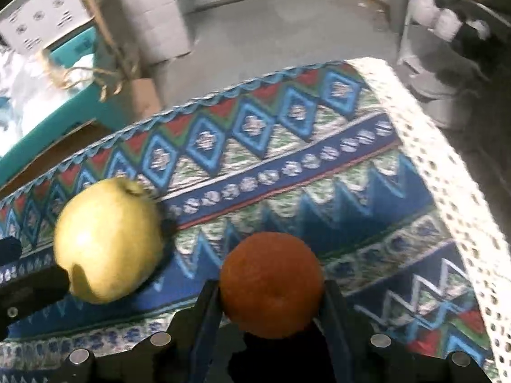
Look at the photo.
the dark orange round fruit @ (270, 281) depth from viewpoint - 10.1 cm
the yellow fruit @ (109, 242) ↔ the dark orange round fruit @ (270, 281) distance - 9.1 cm
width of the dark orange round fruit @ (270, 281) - 4.1 cm
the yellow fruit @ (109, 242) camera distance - 13.1 cm
